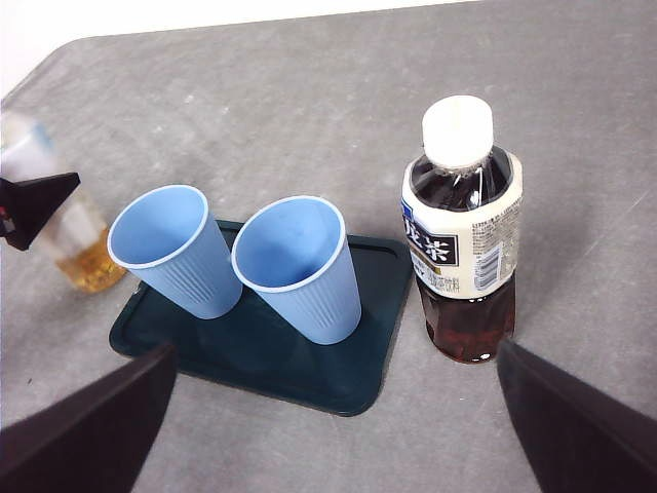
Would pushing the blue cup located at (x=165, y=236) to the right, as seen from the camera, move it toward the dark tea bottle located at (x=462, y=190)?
yes
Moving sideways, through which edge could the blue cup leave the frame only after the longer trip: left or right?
right
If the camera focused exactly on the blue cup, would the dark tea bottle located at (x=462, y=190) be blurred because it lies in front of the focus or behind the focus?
in front of the focus
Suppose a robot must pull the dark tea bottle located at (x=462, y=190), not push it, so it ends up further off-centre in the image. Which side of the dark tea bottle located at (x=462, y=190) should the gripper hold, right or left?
right
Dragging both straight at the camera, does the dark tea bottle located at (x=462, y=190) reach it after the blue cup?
no
